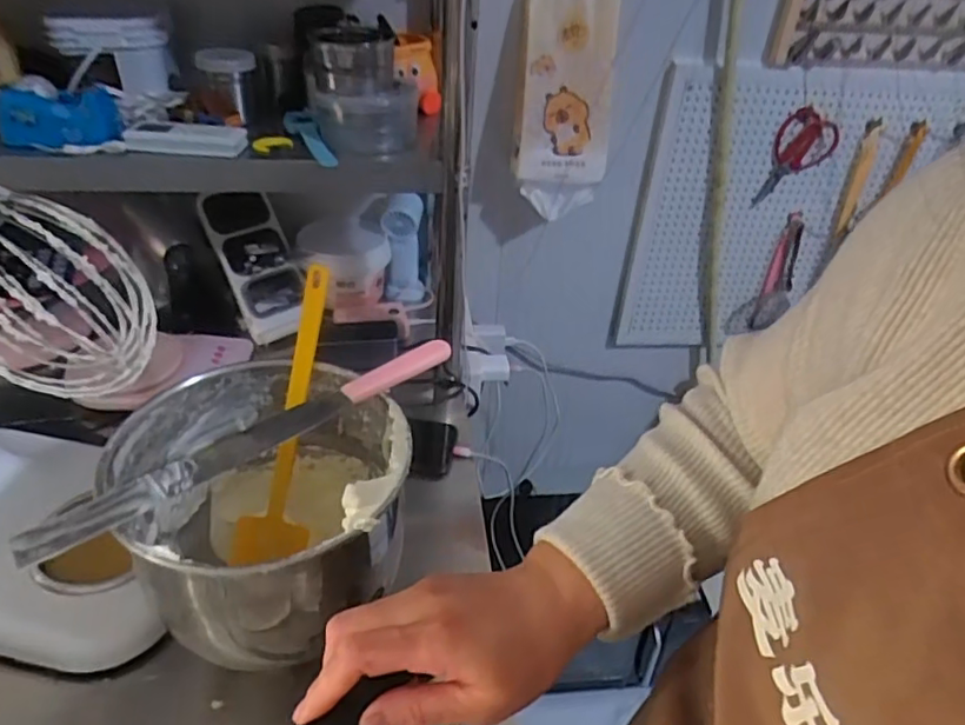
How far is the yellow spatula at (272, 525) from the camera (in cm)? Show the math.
Edges: (328, 270), (246, 565)
True size ~ 27.2 cm
Apparent size = sqrt((328 - 246)**2 + (565 - 270)**2) = 306 px
Focal length ~ 690 px
Depth = focal length * true size / apparent size = 690 * 27.2 / 306 = 61.3 cm
